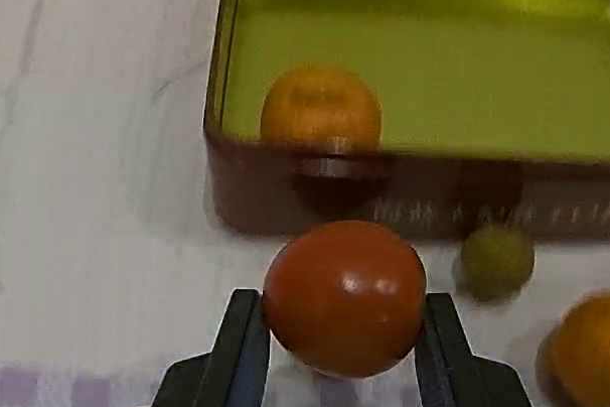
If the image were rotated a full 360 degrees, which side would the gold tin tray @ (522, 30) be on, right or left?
right
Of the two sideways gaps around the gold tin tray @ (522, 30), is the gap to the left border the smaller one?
no
